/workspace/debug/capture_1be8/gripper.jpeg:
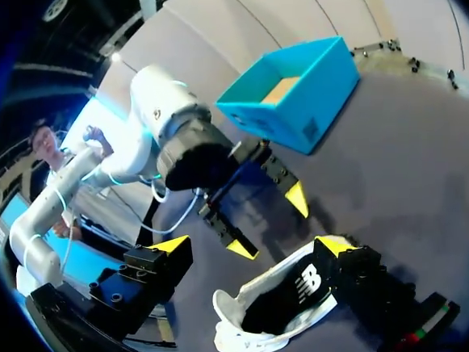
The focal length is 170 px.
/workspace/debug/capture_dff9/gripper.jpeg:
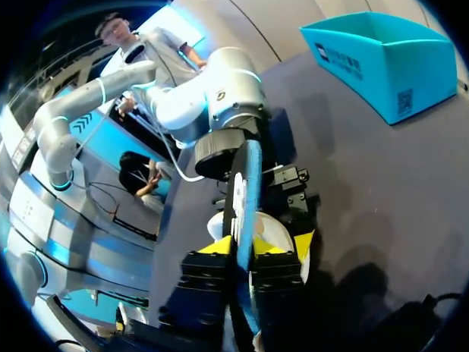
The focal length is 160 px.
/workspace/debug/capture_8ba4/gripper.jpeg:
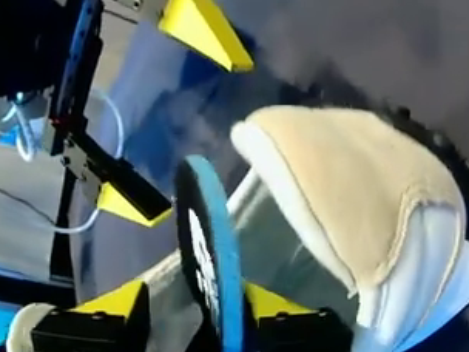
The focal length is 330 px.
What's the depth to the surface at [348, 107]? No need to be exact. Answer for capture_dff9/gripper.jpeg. 23 cm
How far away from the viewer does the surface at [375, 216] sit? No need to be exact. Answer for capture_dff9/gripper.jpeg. 13 cm
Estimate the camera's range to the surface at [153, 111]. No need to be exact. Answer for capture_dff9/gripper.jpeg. 42 cm
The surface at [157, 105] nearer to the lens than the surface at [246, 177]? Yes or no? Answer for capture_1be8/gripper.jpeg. yes
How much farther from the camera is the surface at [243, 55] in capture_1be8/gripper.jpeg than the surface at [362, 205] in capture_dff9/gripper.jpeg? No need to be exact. 131 cm
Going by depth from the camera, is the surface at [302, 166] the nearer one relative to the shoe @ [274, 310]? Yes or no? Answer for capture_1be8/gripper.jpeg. no
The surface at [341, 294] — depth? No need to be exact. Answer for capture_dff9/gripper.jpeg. 11 cm
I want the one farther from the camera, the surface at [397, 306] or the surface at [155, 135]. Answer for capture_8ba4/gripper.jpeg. the surface at [155, 135]
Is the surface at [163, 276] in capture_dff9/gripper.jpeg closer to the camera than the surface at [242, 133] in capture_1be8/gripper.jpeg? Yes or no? yes
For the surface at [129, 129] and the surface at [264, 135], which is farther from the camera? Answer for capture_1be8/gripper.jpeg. the surface at [264, 135]
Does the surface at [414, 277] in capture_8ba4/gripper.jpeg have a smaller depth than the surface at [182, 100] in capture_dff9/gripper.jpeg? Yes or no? yes
